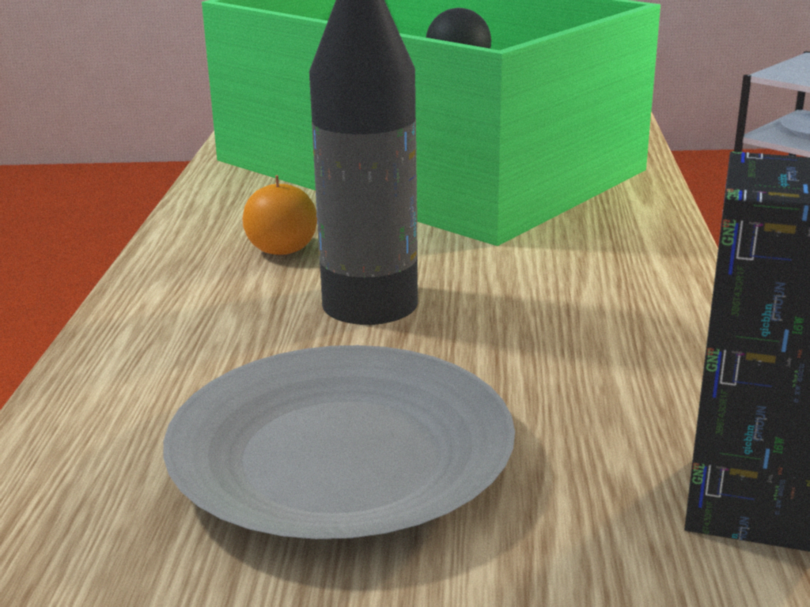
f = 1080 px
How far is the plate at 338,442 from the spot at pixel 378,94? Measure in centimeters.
24.3

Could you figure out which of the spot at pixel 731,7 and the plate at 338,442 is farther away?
spot at pixel 731,7

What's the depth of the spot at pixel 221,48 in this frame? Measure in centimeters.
110.5

